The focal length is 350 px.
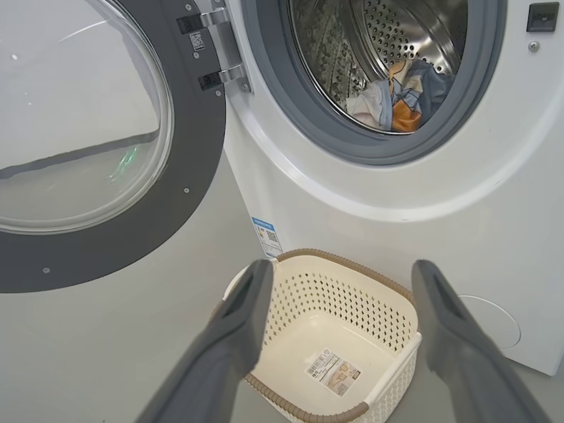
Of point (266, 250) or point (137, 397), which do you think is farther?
point (266, 250)

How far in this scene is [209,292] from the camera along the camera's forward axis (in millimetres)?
754

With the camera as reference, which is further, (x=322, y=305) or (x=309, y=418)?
(x=322, y=305)

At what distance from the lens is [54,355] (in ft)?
2.375

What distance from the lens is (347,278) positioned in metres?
0.548

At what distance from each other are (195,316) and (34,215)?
1.172 feet

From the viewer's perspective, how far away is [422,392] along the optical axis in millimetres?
464

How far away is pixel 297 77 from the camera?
505 mm

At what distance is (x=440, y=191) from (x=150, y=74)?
0.369m

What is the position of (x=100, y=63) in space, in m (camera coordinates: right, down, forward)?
(-0.194, -0.160, 0.405)

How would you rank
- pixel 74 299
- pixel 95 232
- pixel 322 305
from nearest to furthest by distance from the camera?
pixel 95 232, pixel 322 305, pixel 74 299

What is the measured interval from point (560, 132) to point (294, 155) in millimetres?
351

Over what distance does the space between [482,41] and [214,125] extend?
1.166 feet

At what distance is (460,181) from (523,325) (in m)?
0.201

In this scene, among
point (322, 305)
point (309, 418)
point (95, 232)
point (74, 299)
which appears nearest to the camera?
point (309, 418)

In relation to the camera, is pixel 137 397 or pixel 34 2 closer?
pixel 34 2

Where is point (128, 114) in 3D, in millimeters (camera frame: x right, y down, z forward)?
(-179, -115, 444)

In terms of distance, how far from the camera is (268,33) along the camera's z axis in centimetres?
46.1

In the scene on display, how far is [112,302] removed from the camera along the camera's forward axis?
811 mm

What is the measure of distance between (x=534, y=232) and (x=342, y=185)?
0.253 m

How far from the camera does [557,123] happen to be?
0.257m

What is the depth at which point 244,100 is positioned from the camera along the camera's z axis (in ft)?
1.786

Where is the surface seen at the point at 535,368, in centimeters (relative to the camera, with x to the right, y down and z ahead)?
(33.0, 20.6, 41.8)
